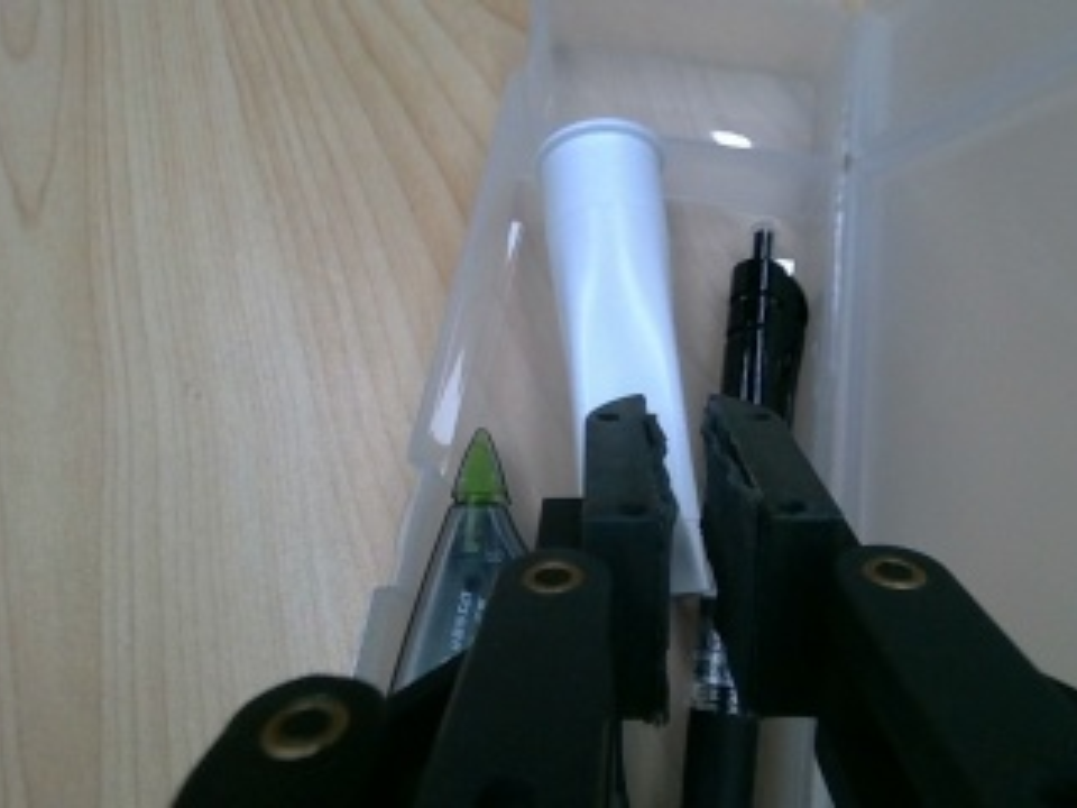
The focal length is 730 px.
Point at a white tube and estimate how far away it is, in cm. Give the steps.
Pixel: (617, 287)
Edge pixels: (571, 364), (678, 351)
Apparent span = sqrt((678 - 571)^2 + (364 - 351)^2) = 108 px
Real span ≈ 1.7 cm
Depth = focal length * real span / apparent span = 730 * 1.7 / 108 = 11.5 cm
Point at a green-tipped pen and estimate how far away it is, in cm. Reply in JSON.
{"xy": [476, 506], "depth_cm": 12.1}
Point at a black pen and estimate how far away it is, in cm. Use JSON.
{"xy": [765, 331], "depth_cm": 14.3}
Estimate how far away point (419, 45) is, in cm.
18.1
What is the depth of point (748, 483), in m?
0.084
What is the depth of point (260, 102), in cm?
17.4
